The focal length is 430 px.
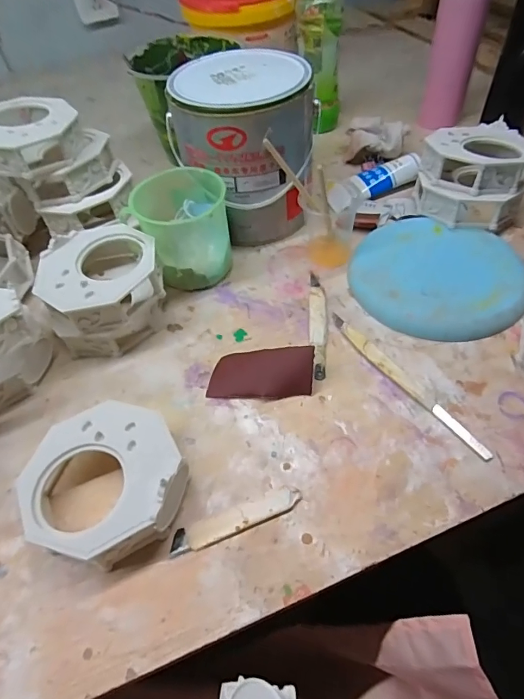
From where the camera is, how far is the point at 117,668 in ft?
0.927

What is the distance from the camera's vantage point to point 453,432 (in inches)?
14.21

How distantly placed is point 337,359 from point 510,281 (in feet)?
0.634

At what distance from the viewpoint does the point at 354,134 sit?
61.5 centimetres

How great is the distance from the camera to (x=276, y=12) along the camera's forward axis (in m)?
0.698

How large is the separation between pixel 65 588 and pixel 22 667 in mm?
49

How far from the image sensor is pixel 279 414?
1.266 ft

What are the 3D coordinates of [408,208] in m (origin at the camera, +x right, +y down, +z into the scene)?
(0.188, -0.180, 0.557)

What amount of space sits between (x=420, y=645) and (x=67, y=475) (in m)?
0.311

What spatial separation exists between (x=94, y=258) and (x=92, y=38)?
86.2 cm

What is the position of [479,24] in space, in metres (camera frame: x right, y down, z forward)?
(0.294, -0.440, 0.588)

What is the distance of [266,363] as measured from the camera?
0.401m

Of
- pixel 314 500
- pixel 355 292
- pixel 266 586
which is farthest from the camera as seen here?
pixel 355 292

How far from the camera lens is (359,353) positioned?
1.376 feet

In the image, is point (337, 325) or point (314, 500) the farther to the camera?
point (337, 325)

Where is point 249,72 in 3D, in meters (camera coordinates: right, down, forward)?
(-0.014, -0.298, 0.467)

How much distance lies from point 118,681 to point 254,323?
1.024 feet

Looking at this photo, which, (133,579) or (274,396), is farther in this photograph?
(274,396)

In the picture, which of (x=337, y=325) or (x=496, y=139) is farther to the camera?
(x=496, y=139)

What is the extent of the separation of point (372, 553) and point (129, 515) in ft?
0.573

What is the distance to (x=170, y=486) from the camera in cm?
31.6

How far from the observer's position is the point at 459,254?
1.531 ft

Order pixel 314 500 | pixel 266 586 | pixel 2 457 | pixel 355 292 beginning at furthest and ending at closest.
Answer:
pixel 355 292, pixel 2 457, pixel 314 500, pixel 266 586
